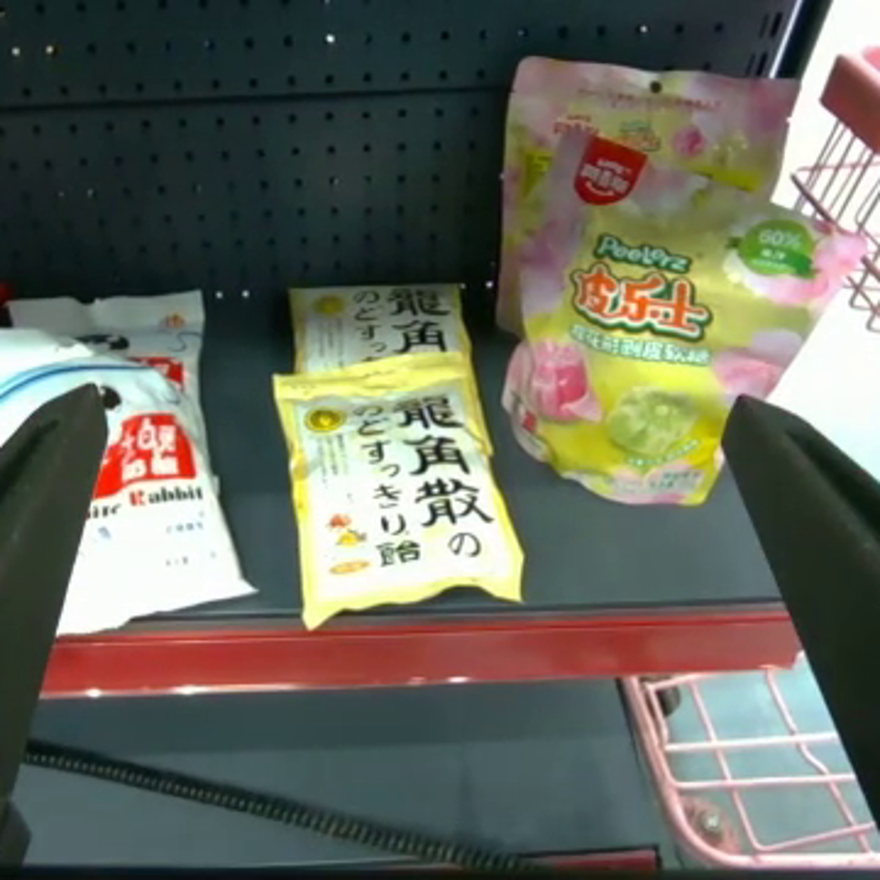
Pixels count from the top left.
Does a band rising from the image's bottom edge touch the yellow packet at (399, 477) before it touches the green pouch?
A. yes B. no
A. yes
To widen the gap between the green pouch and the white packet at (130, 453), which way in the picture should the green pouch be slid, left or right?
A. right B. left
A. right
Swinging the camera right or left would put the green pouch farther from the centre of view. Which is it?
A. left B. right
A. left
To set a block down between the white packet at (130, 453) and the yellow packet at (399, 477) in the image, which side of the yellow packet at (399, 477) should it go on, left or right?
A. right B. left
B. left
